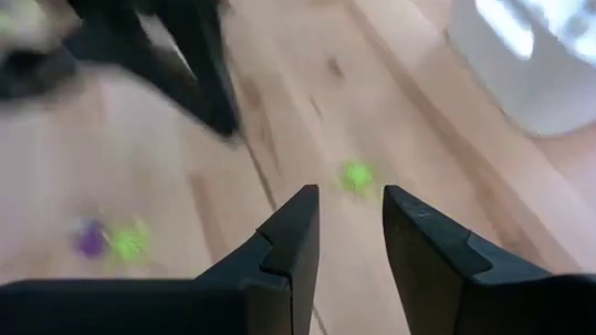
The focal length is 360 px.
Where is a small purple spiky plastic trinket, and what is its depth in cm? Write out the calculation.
Pixel: (90, 242)
Opposite edges: (91, 220), (91, 258)
Size in pixels = 258 - 220 = 38 px
True size ≈ 2.4 cm
Distance from the camera = focal length * true size / size in pixels = 360 * 2.4 / 38 = 22.7 cm
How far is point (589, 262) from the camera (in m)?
0.201
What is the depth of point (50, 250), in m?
0.218
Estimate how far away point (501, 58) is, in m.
0.231
